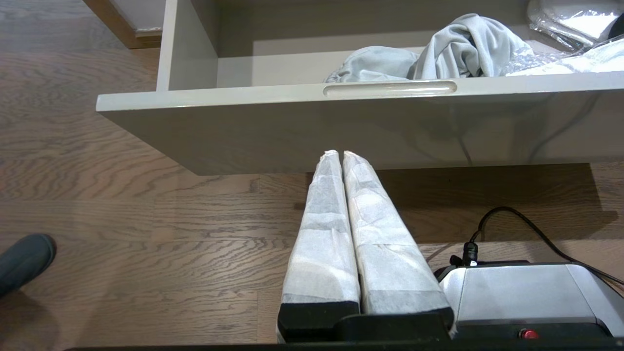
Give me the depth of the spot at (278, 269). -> It's roughly 0.840 metres from the lens.
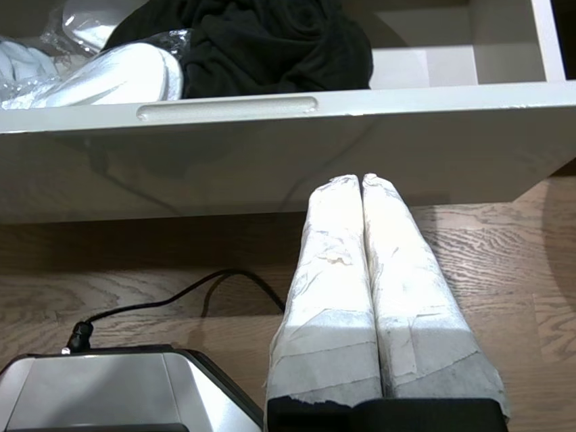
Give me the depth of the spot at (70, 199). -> It's roughly 0.463 metres from the lens.
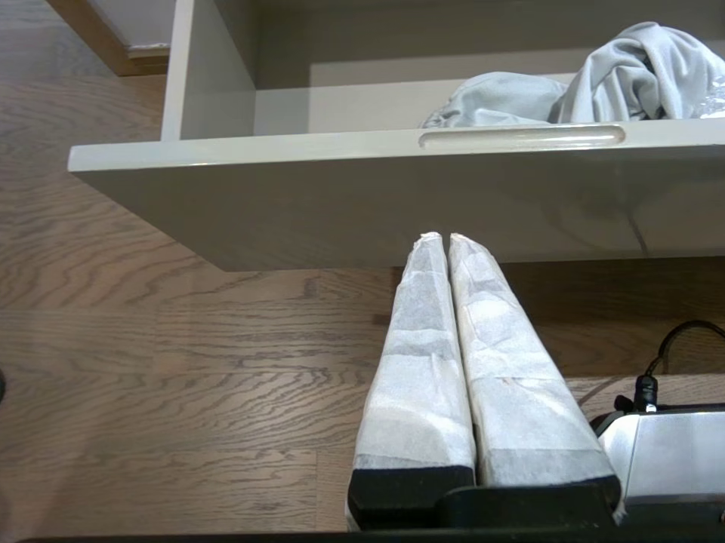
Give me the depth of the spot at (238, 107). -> It's roughly 0.508 metres from the lens.
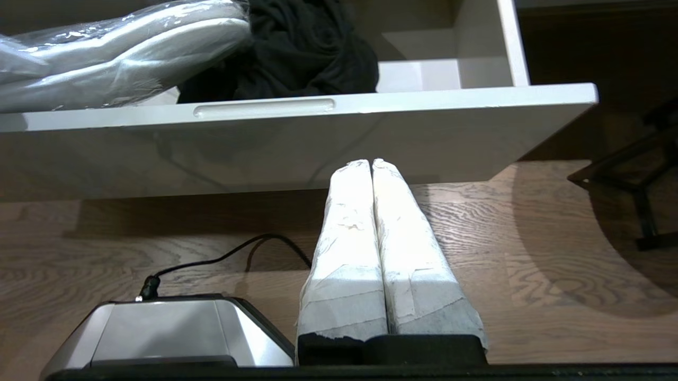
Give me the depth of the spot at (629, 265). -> It's roughly 0.830 metres from the lens.
